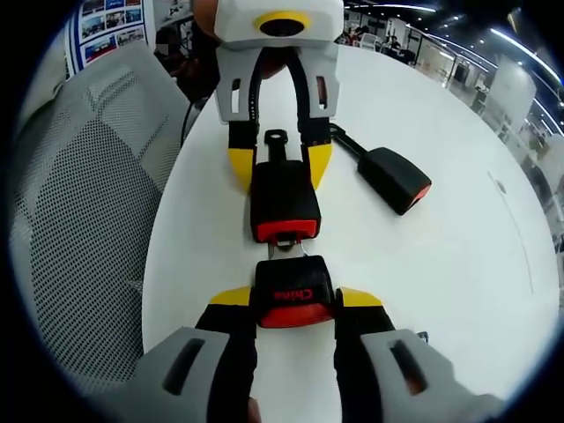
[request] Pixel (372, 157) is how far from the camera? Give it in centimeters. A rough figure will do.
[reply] around 17 centimeters
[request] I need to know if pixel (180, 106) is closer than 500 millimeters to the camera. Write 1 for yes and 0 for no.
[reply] 1
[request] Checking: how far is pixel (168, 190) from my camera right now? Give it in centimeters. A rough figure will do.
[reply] around 18 centimeters
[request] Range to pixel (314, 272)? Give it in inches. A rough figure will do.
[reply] around 5 inches
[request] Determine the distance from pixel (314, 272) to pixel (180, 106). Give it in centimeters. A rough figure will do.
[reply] around 32 centimeters
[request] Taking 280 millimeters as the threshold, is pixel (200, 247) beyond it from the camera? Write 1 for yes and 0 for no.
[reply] 0
